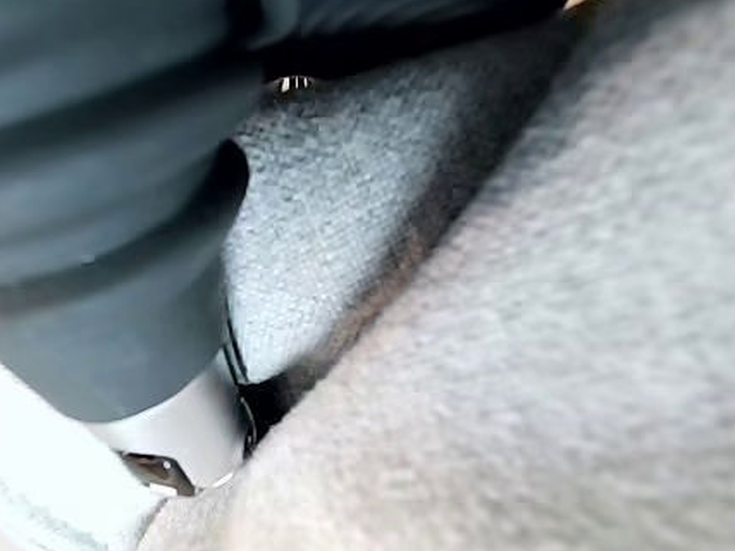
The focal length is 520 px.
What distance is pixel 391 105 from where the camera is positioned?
3.16 inches

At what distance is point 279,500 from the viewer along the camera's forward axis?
76mm

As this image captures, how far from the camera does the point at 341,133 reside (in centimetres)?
7.8

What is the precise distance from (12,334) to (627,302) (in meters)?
0.066

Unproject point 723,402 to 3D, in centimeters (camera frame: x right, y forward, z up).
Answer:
(3.1, 5.1, -1.1)

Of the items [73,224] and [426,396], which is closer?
[73,224]

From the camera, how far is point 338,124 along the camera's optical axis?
0.256 ft

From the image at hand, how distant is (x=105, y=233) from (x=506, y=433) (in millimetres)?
48

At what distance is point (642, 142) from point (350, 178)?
0.120 feet

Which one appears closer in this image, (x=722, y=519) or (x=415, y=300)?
(x=722, y=519)

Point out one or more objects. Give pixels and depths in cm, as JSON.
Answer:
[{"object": "cloth", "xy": [575, 360], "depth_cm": 6.1}]

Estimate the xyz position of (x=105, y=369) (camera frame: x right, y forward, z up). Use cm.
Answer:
(-3.3, 6.1, -1.2)

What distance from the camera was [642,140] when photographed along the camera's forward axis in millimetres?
67

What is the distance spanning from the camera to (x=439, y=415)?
0.068 metres

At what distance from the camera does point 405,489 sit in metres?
0.064

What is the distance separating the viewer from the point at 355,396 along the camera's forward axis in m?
0.078

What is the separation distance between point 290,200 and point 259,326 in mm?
23
